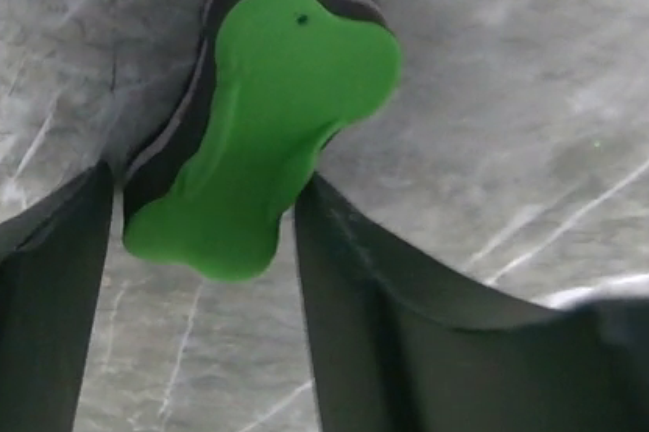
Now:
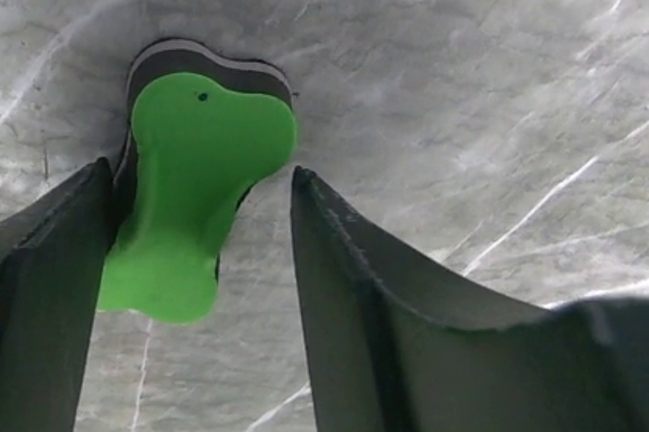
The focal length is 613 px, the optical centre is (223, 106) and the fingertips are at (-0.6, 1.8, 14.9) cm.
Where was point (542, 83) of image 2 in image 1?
out of view
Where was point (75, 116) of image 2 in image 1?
[154, 15]
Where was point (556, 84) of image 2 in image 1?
out of view
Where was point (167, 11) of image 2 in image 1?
out of view
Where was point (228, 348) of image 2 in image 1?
[287, 302]
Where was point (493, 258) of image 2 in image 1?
[590, 218]
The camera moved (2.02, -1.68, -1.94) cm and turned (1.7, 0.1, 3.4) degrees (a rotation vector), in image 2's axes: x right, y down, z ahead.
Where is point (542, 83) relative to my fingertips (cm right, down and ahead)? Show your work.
Match in image 1: out of view, so can't triangulate
Depth ≈ 15.3 cm
Right of the camera = (x - centre x) × depth / focal length = (542 - 223) × 15.3 / 613 = 8.0 cm
Down from the camera = (y - centre y) × depth / focal length = (83 - 106) × 15.3 / 613 = -0.6 cm
From the fingertips = (right, down, depth) - fingertips = (8.0, -0.6, 15.3) - (-0.6, 1.8, 14.9) = (8.6, -2.4, 0.4) cm
Between the fingers? no
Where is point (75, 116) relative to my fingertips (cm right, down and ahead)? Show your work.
Match in image 1: (154, 15)
Lens distortion: small
Corrected for the turn = (154, 15) rotated by (-1.7, -0.1, -3.4) degrees = (148, 38)
Disparity in y = 38 - 116 = -78 px
Pixels from centre = 38 - 106 = -68 px
Depth = (focal length × move down - pixels from centre × move ahead) / disparity = (613 × (-1.68) - (-68) × (-1.94)) / (-78) = (-1029.84 - 131.92) / (-78) = -1161.76 / (-78) = 14.9 cm
Right of the camera = (x - centre x) × depth / focal length = (75 - 223) × 14.9 / 613 = -3.6 cm
Down from the camera = (y - centre y) × depth / focal length = (116 - 106) × 14.9 / 613 = 0.2 cm
From the fingertips = (right, down, depth) - fingertips = (-3.6, 0.2, 14.9) - (-0.6, 1.8, 14.9) = (-3.0, -1.6, 0.0) cm
Between the fingers? maybe
